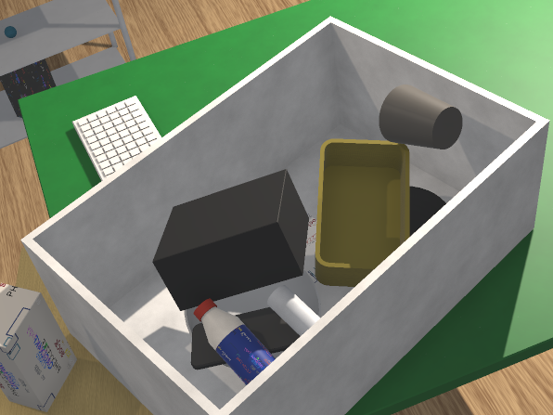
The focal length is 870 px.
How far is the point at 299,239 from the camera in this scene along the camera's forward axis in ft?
3.79

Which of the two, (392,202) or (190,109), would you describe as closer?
(392,202)

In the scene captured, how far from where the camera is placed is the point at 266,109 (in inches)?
53.81

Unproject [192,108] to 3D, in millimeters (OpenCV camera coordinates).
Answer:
(-157, -185, 1624)

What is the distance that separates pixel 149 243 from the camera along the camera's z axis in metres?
1.32

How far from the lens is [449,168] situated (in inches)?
54.29

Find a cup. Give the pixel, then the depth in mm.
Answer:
(418, 119), 1189 mm

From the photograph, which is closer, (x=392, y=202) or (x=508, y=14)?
(x=392, y=202)

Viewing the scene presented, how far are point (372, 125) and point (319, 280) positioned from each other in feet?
1.09

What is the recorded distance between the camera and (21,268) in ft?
4.61

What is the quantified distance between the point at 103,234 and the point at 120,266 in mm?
80

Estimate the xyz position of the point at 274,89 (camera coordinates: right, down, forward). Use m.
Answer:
(-0.004, -0.183, 1.357)

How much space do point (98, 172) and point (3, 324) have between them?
451mm

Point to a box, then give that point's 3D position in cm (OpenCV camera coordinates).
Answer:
[22, 346], at (-33.3, 18.3, 113.1)

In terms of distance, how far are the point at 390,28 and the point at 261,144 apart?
466 millimetres

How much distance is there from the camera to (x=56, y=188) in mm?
1526

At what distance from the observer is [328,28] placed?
1381 mm

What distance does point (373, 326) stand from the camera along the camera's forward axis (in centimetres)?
108.9

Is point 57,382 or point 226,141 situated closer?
point 57,382

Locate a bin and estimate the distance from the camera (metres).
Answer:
(360,208), 1.313 metres
